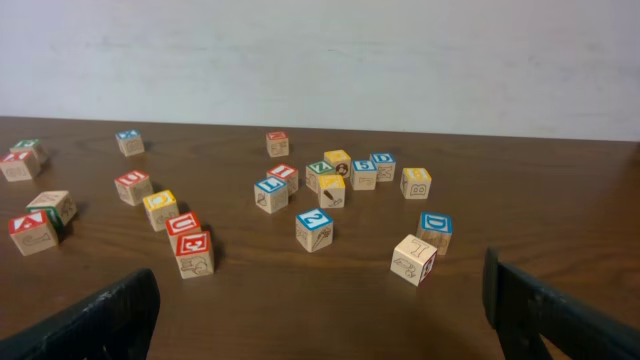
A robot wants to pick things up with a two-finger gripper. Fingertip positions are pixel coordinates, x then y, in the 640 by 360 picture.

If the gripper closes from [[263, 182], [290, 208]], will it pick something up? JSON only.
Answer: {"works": true}

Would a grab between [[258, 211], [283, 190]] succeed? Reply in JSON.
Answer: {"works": false, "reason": "finger_hits_object"}

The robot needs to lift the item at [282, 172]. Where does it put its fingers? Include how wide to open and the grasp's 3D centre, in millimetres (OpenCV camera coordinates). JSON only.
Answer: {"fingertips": [[253, 197], [291, 203]], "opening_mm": 50, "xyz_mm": [-56, 28, 406]}

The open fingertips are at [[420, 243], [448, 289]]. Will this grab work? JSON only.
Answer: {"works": false, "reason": "slips"}

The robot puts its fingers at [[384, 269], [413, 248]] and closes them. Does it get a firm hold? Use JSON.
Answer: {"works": true}

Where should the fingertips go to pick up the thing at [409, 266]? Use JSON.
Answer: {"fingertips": [[389, 252], [437, 281]]}

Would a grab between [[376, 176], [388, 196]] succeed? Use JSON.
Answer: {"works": false, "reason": "misses"}

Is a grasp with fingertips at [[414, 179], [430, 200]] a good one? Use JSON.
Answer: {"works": true}

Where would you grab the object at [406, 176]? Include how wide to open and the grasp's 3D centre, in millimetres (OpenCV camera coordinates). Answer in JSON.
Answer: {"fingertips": [[394, 189], [432, 189]], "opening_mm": 53, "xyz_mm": [129, 14, 434]}

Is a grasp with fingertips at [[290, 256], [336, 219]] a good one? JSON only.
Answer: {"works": true}

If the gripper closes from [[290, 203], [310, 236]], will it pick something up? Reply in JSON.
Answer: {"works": false, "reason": "finger_hits_object"}

